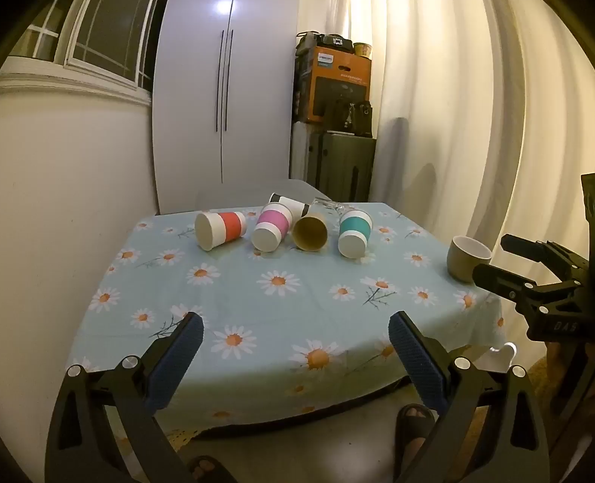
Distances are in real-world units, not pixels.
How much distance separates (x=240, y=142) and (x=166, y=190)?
633 millimetres

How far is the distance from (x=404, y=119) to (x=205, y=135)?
126.1 centimetres

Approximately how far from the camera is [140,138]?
3.653ft

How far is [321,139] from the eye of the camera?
4.205 feet

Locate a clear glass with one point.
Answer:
[328,206]

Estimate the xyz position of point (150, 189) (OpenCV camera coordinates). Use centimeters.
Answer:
(-103.6, -37.8, 138.7)

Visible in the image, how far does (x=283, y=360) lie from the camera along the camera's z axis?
0.239 m

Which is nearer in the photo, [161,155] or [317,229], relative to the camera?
[317,229]

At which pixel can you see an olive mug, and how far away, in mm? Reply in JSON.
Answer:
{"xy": [468, 258], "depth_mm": 353}

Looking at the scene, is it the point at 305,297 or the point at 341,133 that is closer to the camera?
the point at 305,297

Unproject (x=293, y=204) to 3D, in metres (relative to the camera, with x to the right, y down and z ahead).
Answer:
(-0.009, -0.085, 0.531)

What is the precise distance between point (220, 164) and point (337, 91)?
946mm

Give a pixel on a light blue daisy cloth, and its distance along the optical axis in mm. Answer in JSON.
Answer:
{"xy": [278, 299], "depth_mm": 331}

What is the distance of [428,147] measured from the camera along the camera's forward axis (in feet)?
3.213

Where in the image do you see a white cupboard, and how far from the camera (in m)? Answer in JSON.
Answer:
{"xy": [225, 92], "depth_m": 1.298}

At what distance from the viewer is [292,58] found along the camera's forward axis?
1300 millimetres

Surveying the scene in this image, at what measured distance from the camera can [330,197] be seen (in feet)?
4.439

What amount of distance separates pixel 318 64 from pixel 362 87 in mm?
335

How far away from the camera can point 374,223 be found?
1.993 ft

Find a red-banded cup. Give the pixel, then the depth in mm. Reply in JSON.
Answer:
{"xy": [221, 230], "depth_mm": 424}

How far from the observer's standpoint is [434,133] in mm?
934

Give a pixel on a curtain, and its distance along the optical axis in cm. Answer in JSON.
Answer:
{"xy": [466, 130], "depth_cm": 72.4}

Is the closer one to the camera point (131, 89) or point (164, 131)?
point (131, 89)
